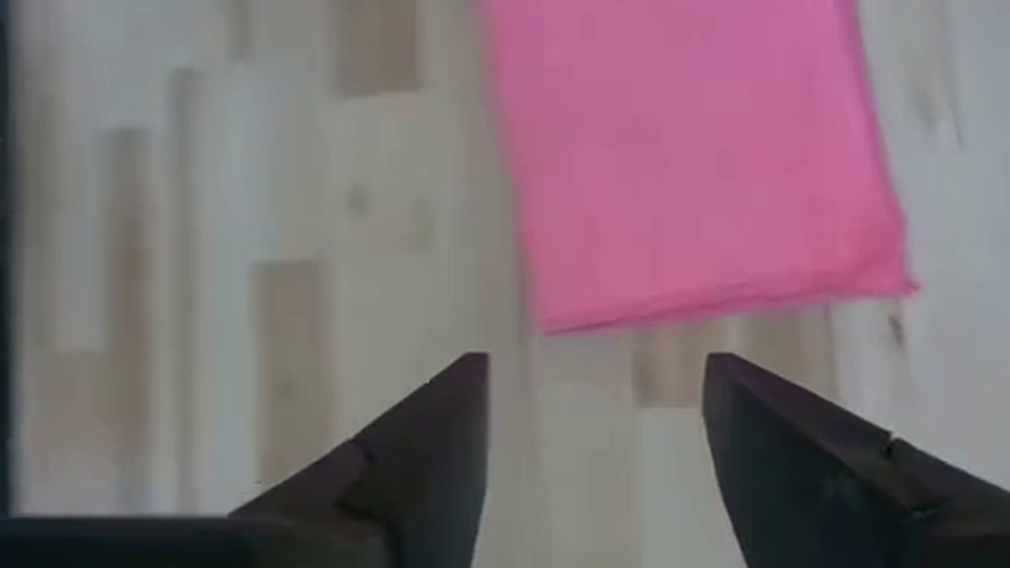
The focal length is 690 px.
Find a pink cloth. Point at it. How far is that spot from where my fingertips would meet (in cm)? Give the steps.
Where the fingertips would meet: at (598, 378), depth ≈ 10.9 cm
Pink cloth: at (705, 196), depth ≈ 28.1 cm
Ahead = object depth − fingertip depth = 28.1 − 10.9 = 17.2 cm
Right of the fingertips ≈ 6.1 cm
Down from the fingertips ≈ -4.5 cm
Distance = √(ahead² + right² + down²) = √(17.2² + 6.1² + (-4.5)²) = 18.8 cm
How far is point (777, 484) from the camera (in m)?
0.08
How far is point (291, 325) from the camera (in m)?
0.32
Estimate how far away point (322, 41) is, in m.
0.32
